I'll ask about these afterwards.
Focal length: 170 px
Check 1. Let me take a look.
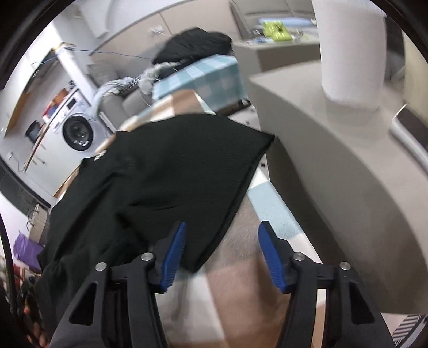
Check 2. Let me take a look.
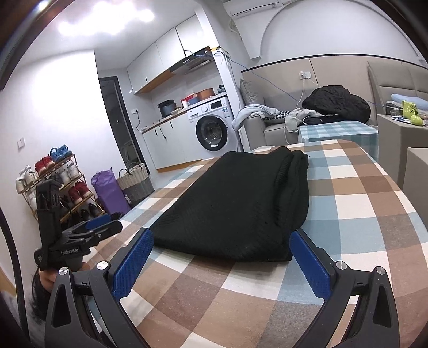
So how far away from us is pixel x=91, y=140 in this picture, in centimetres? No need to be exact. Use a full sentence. The distance between the lens and pixel x=91, y=140 is 160cm.
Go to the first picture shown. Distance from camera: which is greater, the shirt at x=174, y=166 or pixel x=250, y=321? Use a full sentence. Of the two, the shirt at x=174, y=166 and pixel x=250, y=321, the farther is the shirt at x=174, y=166.
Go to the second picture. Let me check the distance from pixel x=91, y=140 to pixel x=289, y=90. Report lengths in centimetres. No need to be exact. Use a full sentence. The distance of pixel x=91, y=140 from pixel x=289, y=90 is about 321cm.
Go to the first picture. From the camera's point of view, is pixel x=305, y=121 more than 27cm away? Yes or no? no
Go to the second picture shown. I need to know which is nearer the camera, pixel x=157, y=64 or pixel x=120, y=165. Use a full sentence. Checking pixel x=157, y=64 against pixel x=120, y=165, the one with less depth is pixel x=120, y=165.
